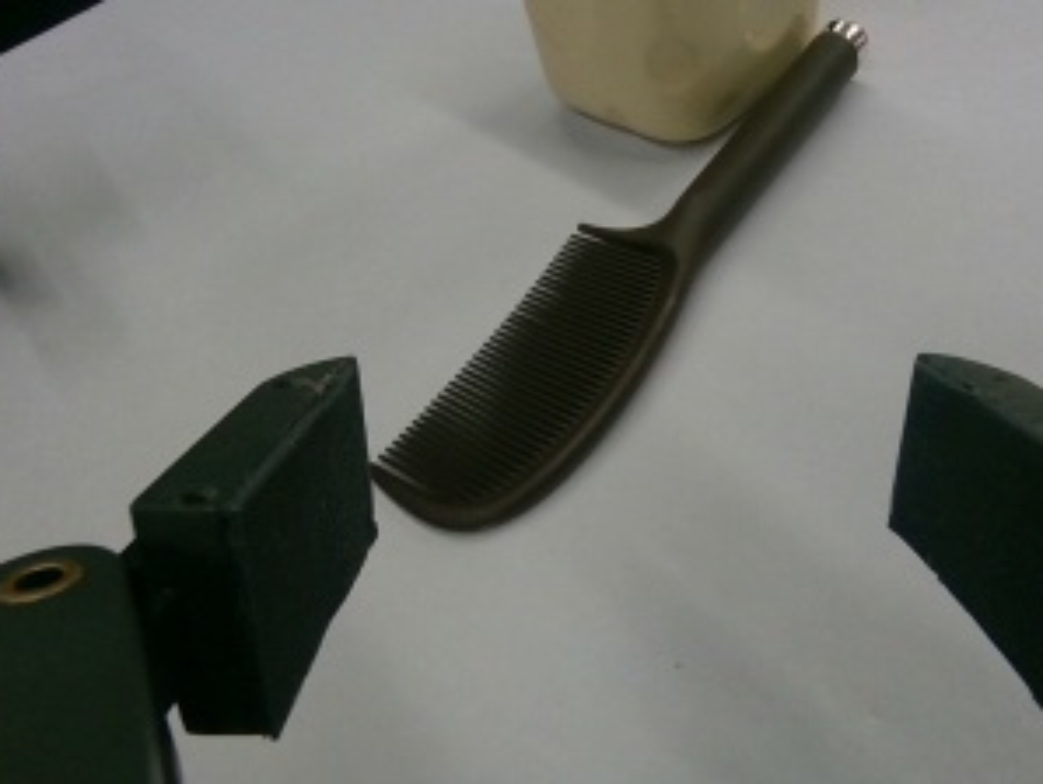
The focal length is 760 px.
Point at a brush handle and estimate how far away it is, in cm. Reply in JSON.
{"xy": [712, 204], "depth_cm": 23.5}
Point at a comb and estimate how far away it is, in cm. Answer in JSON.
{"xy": [523, 414], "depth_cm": 21.3}
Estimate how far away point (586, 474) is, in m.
0.200
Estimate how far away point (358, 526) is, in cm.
9.8
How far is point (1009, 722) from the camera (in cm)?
14.8
